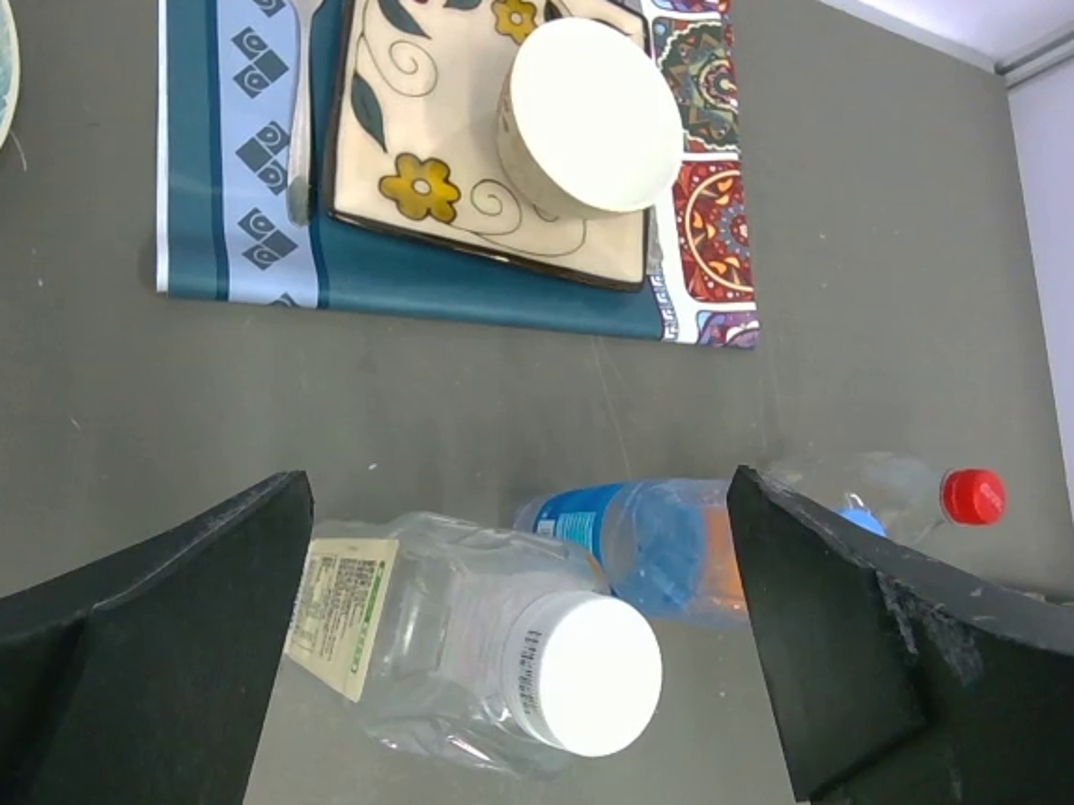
Between the bottle located at x=479, y=647 and the red cap located at x=974, y=492, the distance is 315 mm.
The red cap located at x=974, y=492 is roughly 33 mm across.
Measured from the camera, the bottle located at x=479, y=647 is 198 mm away.
